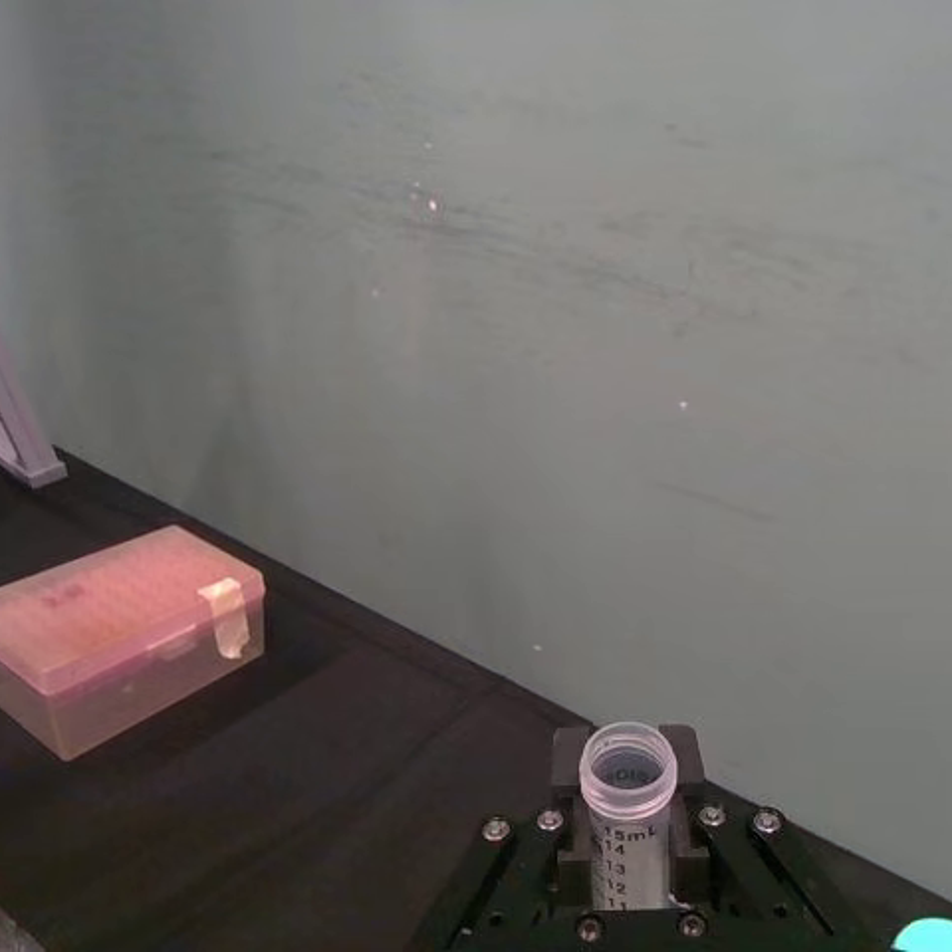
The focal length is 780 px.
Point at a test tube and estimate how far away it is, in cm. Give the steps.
Location: (629, 762)
Endpoints: (592, 816), (669, 816)
Size in pixels = 669 - 592 = 77 px
Actual size ≈ 1.3 cm
Depth = focal length × actual size / size in pixels = 780 × 1.3 / 77 = 13.2 cm
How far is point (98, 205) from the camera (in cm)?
110.5
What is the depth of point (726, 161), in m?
0.644
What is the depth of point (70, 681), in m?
0.355
